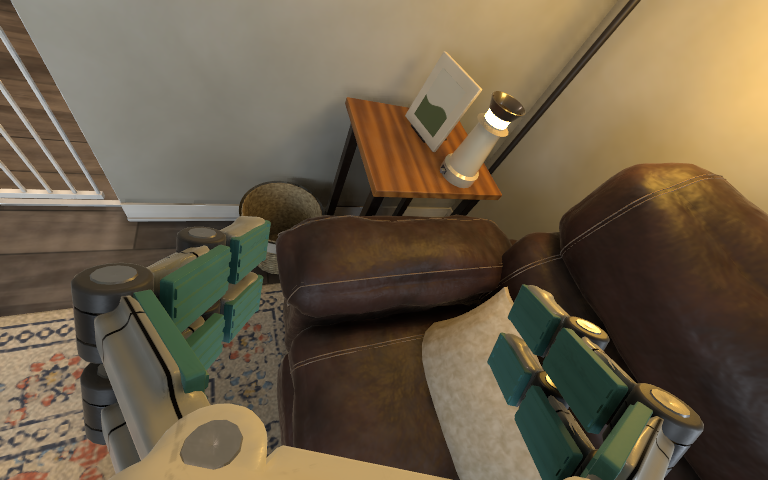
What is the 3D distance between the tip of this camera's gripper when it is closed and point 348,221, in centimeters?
54.0

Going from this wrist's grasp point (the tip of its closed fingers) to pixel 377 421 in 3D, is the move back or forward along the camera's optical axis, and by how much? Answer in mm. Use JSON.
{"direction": "forward", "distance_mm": 485}

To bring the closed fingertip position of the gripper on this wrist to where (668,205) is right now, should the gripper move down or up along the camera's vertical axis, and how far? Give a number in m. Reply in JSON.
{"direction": "up", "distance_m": 0.088}

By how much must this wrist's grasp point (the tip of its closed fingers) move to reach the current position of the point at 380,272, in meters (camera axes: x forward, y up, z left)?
(0.506, -0.043, 0.009)

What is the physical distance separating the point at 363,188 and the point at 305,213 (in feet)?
0.979

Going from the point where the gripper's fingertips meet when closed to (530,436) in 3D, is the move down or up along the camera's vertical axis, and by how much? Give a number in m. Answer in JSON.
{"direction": "down", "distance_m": 0.046}

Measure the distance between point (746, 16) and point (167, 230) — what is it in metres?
1.807

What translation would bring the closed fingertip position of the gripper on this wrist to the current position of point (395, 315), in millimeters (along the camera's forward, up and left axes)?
(692, -184, -31)

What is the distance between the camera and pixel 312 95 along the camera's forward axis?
3.014ft

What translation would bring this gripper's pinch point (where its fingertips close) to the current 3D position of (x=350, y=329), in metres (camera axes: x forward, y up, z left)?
(0.599, -0.196, 0.085)

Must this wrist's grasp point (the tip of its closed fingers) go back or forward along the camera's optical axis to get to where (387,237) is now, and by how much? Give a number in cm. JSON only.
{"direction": "forward", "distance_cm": 53.7}

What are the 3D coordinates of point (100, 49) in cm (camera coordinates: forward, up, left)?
(69.3, 44.2, 65.8)

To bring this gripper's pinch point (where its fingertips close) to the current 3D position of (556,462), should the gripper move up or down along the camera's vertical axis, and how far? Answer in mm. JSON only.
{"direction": "down", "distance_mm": 45}

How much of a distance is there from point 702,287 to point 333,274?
0.615m

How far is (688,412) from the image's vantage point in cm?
7.8

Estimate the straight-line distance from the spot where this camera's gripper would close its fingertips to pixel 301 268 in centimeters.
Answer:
48.9

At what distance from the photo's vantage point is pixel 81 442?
0.785m

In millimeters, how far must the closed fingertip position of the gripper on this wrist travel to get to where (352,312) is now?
527

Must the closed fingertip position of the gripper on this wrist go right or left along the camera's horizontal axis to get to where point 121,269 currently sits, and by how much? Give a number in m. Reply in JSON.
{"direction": "left", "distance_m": 0.067}

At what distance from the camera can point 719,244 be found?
1.594 feet
